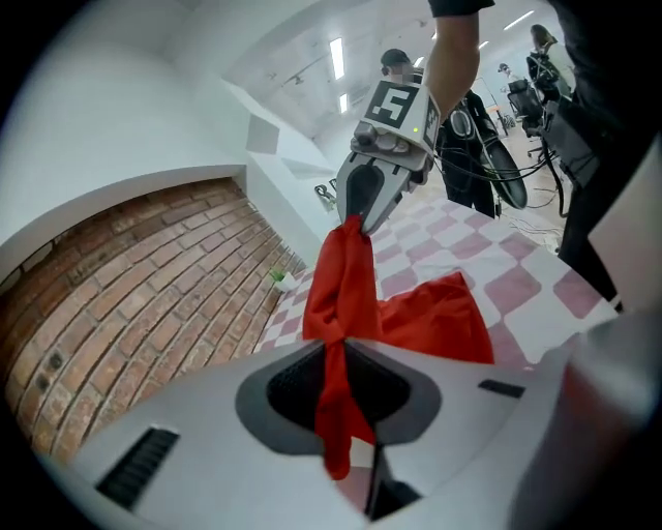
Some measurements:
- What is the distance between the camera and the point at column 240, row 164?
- 699mm
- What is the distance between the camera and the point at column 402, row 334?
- 217mm
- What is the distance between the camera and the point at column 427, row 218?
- 448mm
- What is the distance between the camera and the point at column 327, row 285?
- 145mm
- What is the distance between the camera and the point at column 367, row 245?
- 192mm
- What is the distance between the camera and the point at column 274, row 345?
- 440mm
